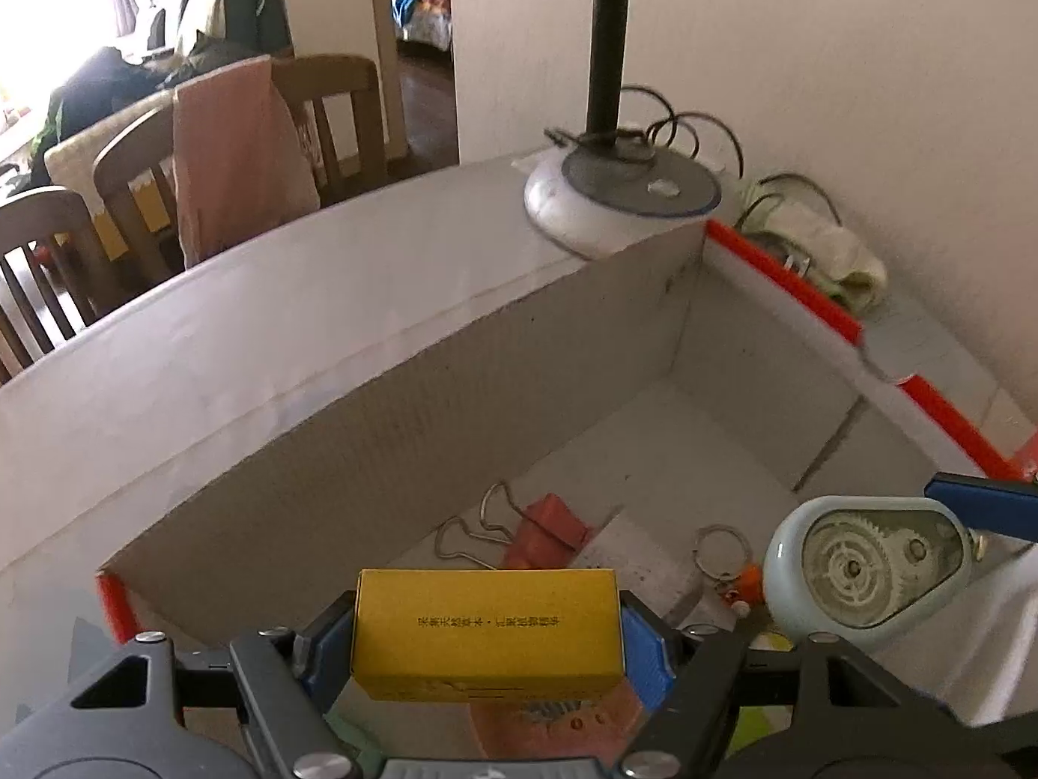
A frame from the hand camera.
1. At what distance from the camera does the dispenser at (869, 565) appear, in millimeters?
133 mm.
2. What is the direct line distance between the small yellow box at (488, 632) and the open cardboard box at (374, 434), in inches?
The distance is about 3.5 in.
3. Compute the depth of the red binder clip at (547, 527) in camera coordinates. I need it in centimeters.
It's 23.2 cm away.
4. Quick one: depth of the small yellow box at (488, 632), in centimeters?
The depth is 12.3 cm.
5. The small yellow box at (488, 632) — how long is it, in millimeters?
Around 62 mm, longest side.
